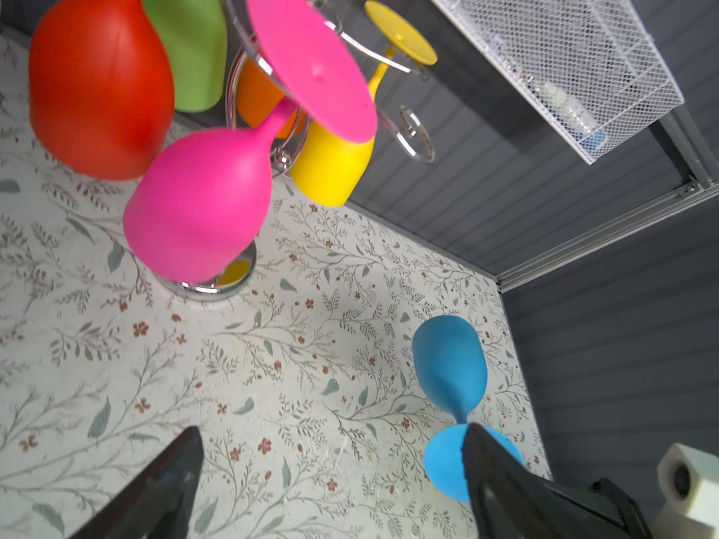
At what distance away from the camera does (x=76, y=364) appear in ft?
0.926

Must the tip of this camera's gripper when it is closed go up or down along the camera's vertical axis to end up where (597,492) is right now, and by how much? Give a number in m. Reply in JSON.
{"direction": "down", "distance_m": 0.117}

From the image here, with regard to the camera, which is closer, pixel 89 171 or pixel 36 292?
pixel 89 171

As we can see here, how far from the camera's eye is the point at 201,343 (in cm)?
36.4

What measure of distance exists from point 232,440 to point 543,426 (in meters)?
0.779

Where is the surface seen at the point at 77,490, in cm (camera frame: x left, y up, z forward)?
(25.5, -18.7, 24.9)

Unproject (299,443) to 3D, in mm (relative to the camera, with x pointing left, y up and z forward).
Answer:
(80, -213, 389)

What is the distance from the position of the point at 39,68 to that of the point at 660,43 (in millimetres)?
718

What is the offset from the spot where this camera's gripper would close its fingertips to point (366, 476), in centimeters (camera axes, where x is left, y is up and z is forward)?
(-1.8, -22.2, 33.5)

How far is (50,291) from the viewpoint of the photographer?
0.291m

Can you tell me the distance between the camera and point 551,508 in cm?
6.7

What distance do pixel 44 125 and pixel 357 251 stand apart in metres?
0.484

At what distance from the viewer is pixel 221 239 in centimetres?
18.1

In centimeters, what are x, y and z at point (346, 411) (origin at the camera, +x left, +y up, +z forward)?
(2.2, -19.8, 45.2)

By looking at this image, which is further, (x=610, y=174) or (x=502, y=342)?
(x=502, y=342)

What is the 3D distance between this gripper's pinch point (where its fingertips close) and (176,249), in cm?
15.5

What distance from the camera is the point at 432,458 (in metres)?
0.255

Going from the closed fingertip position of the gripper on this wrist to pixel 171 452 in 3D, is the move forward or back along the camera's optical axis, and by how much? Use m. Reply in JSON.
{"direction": "back", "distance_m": 0.018}

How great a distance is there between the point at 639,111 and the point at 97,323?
699mm

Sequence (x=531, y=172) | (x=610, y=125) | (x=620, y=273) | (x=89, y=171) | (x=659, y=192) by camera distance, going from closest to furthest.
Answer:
1. (x=89, y=171)
2. (x=610, y=125)
3. (x=531, y=172)
4. (x=659, y=192)
5. (x=620, y=273)

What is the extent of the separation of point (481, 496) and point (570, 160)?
72.2 centimetres

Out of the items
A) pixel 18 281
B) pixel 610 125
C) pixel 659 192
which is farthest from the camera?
pixel 659 192

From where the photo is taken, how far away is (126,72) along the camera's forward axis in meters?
0.168

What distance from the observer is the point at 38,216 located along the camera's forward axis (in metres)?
0.311

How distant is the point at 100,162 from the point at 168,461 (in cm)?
21.7

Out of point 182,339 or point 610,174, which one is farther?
point 610,174

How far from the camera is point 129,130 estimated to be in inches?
7.44
